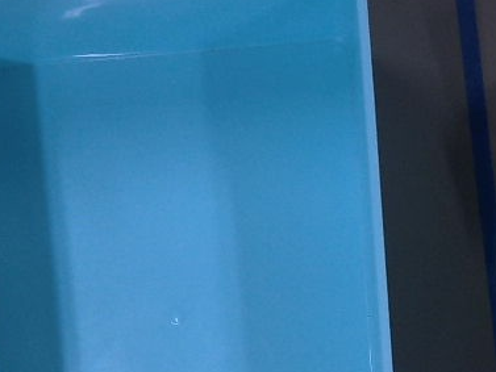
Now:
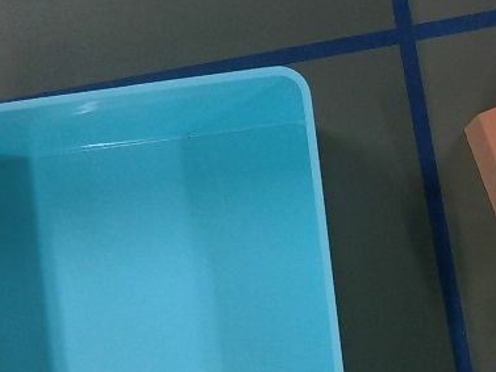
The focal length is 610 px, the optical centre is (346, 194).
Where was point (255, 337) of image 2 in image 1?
[278, 272]
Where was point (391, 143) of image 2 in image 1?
[436, 68]
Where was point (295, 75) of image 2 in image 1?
out of view
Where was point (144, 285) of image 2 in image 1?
[158, 212]
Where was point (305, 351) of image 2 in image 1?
[332, 289]
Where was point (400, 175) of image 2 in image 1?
[444, 103]
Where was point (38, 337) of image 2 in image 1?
[42, 262]
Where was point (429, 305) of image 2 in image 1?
[468, 246]
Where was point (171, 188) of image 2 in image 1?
[191, 107]
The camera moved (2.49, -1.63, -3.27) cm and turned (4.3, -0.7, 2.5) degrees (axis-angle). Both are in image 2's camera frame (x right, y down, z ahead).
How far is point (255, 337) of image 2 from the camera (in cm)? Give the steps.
Same point in image 1: (278, 272)
Lens distortion: small
With the camera's turn undone = (278, 272) rotated by (-4.3, 0.7, -2.5) degrees = (289, 322)
Parallax in x = 289 - 255 = 34 px
Pixels from centre = 289 - 346 = -57 px
Depth = (focal length * move right - pixels from centre * move ahead) / parallax = (610 * 2.49 - (-57) * (-3.27)) / 34 = (1518.9 - 186.39) / 34 = 1332.51 / 34 = 39.2 cm
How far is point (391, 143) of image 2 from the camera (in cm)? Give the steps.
Same point in image 1: (436, 68)
Lens distortion: small
With the camera's turn undone = (436, 68) rotated by (-4.3, 0.7, -2.5) degrees = (438, 111)
Parallax in x = 438 - 391 = 47 px
Pixels from centre = 438 - 346 = 92 px
Depth = (focal length * move right - pixels from centre * move ahead) / parallax = (610 * 2.49 - 92 * (-3.27)) / 47 = (1518.9 - (-300.84)) / 47 = 1819.74 / 47 = 38.7 cm
